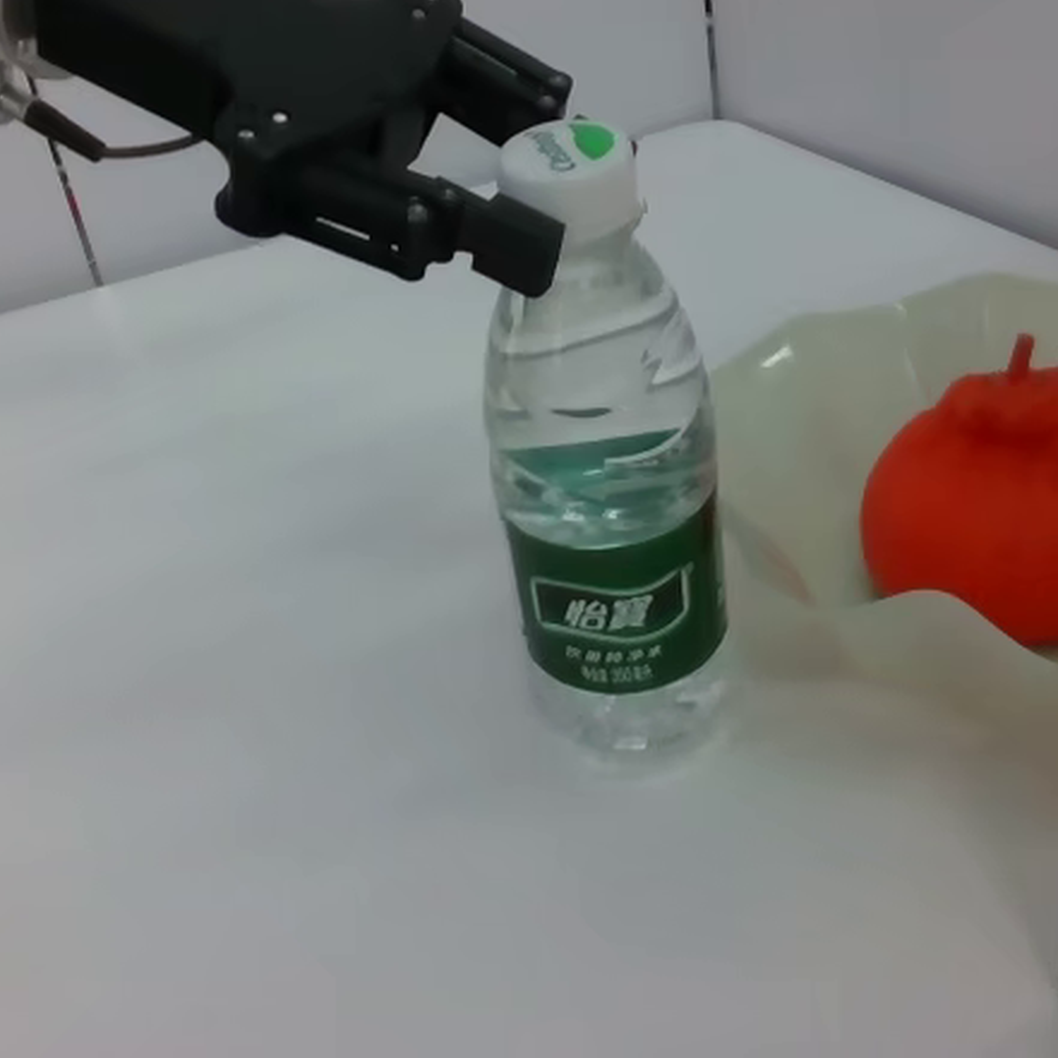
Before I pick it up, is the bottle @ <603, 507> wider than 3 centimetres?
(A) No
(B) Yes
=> B
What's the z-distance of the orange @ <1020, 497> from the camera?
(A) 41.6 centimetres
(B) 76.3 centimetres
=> A
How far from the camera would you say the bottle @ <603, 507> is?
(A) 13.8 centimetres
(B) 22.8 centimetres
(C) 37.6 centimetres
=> C
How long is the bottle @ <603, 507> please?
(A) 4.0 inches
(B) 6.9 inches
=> B
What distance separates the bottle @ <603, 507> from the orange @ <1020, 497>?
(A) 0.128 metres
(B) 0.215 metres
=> A
